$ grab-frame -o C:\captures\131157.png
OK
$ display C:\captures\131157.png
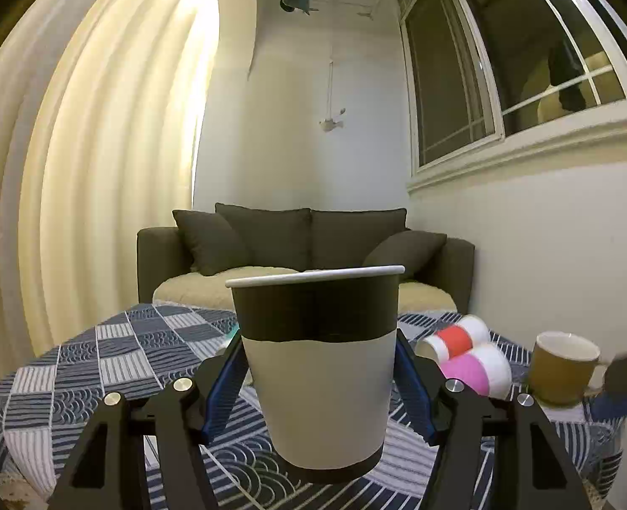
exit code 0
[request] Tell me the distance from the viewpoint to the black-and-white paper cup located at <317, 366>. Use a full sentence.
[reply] The black-and-white paper cup located at <317, 366> appears at a camera distance of 7.6 centimetres.
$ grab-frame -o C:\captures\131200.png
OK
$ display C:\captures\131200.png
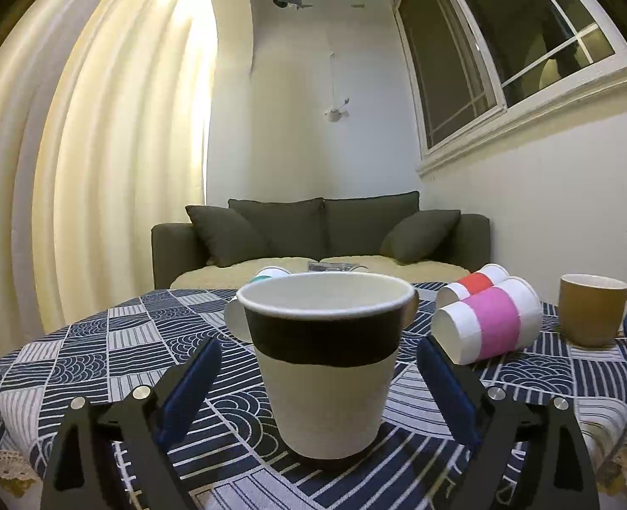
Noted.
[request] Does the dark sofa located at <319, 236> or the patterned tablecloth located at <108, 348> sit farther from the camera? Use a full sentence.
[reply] Of the pair the dark sofa located at <319, 236> and the patterned tablecloth located at <108, 348>, the one farther out is the dark sofa.
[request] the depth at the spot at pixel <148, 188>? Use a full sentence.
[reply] The range from the camera to the spot at pixel <148, 188> is 106.6 centimetres.
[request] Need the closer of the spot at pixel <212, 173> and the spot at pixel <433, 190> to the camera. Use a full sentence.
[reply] For the spot at pixel <212, 173> versus the spot at pixel <433, 190>, closer to the camera is the spot at pixel <433, 190>.
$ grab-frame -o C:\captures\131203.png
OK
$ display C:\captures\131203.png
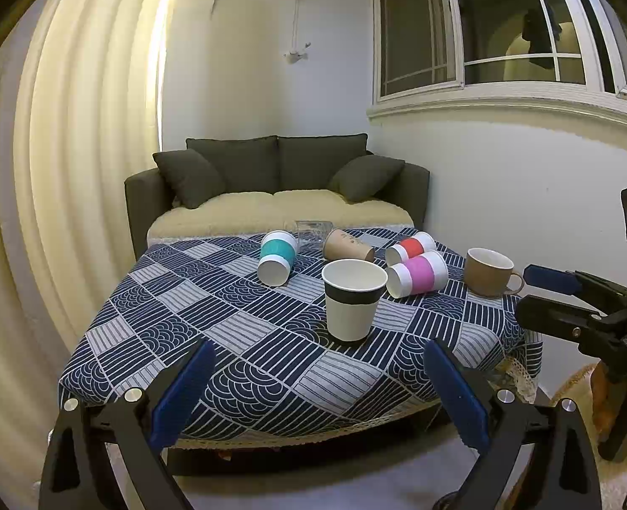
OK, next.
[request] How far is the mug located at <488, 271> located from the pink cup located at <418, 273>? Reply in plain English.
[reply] Straight-line distance, the mug located at <488, 271> to the pink cup located at <418, 273>: 13.8 centimetres.
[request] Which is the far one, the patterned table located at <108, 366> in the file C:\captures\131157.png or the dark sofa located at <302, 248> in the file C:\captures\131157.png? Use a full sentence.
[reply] Between the patterned table located at <108, 366> in the file C:\captures\131157.png and the dark sofa located at <302, 248> in the file C:\captures\131157.png, the greater distance from the camera belongs to the dark sofa.
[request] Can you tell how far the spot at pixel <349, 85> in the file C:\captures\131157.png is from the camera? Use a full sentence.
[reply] Relative to the camera, the spot at pixel <349, 85> in the file C:\captures\131157.png sits at a depth of 144.8 centimetres.
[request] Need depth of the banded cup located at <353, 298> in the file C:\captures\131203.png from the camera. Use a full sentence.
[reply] From where the picture was taken, the banded cup located at <353, 298> in the file C:\captures\131203.png is about 26.8 centimetres away.
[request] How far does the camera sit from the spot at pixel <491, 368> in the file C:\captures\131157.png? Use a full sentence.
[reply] The spot at pixel <491, 368> in the file C:\captures\131157.png sits 18.5 centimetres from the camera.
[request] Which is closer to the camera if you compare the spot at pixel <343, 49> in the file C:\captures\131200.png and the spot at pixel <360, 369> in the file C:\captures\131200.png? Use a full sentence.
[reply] Of the spot at pixel <343, 49> in the file C:\captures\131200.png and the spot at pixel <360, 369> in the file C:\captures\131200.png, the shallower in depth is the spot at pixel <360, 369> in the file C:\captures\131200.png.
